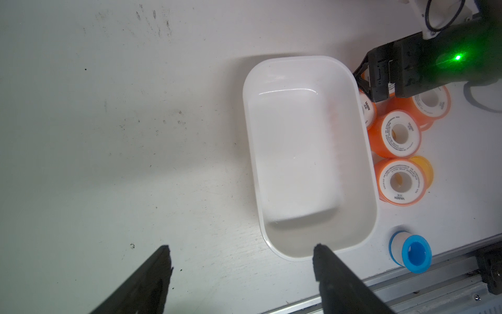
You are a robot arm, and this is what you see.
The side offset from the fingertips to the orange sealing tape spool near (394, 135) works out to 244 millimetres right.
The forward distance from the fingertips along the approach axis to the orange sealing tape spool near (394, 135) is 212 millimetres.
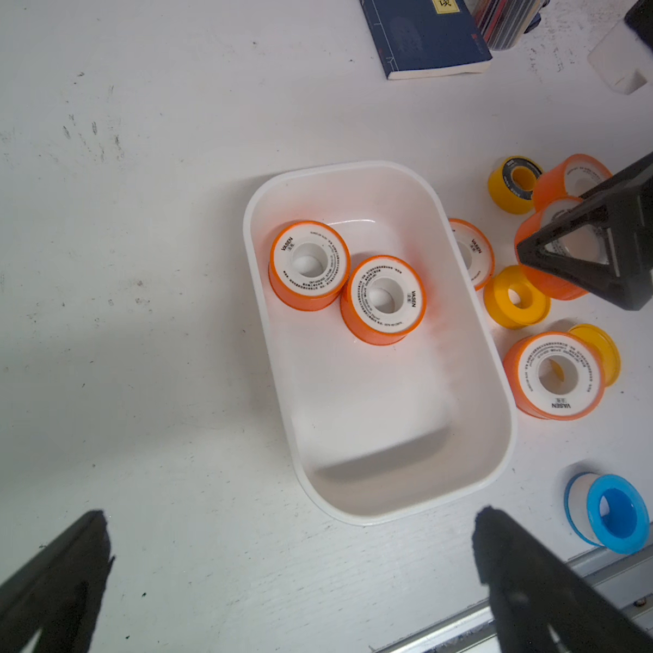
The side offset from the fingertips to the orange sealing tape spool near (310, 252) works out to 6 millimetres right.
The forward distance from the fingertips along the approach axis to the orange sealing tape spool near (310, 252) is 255 millimetres.
